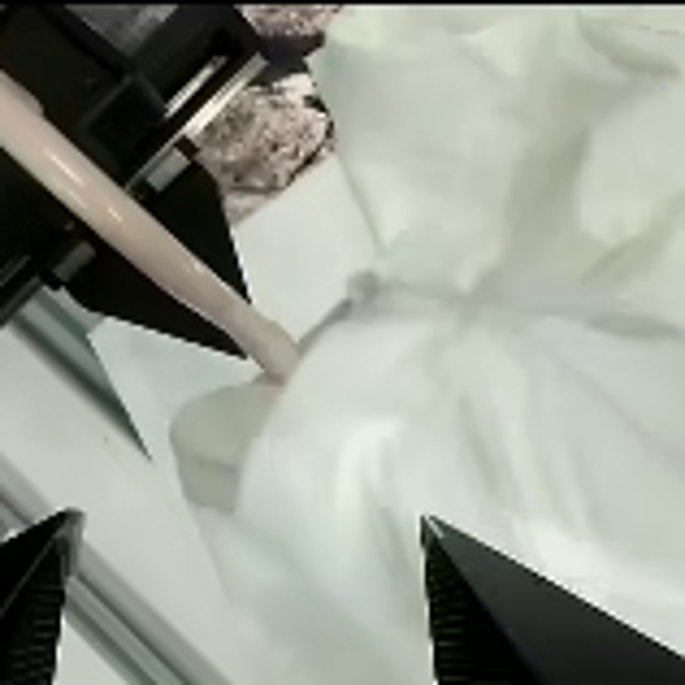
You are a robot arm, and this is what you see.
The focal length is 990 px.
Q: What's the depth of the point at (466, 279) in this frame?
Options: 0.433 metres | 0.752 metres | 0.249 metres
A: 0.433 metres
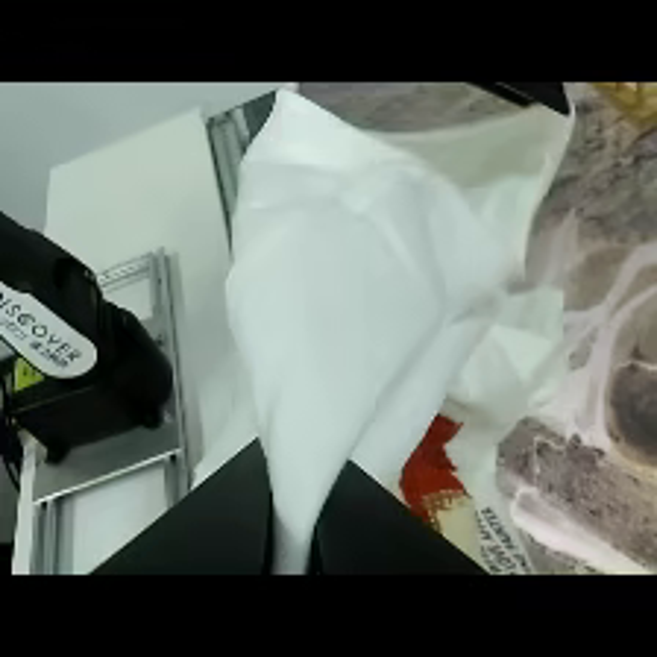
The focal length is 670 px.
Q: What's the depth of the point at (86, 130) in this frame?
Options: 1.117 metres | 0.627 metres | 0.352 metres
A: 1.117 metres
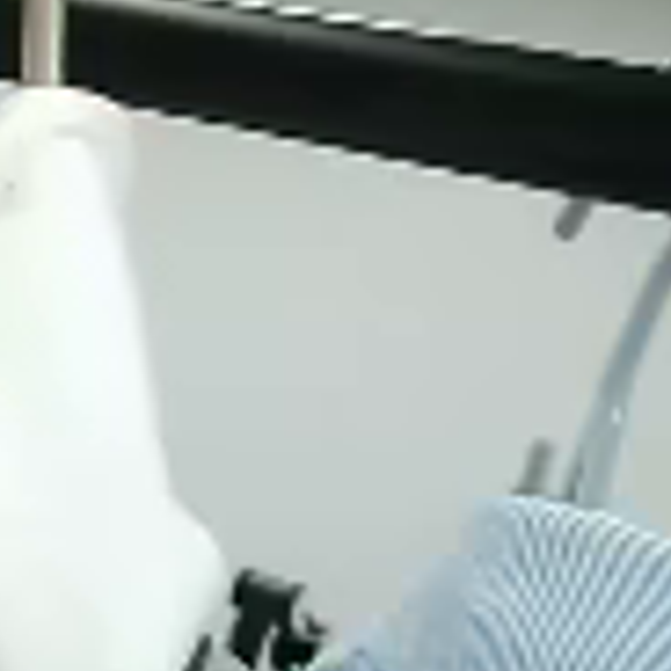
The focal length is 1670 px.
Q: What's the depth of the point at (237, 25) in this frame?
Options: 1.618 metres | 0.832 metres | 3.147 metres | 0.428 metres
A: 0.428 metres
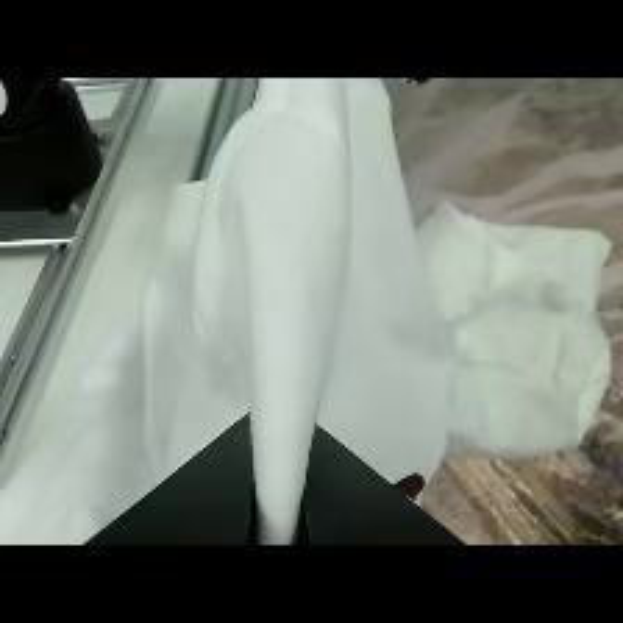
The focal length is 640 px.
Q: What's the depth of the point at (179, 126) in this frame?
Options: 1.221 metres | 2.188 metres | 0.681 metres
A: 0.681 metres
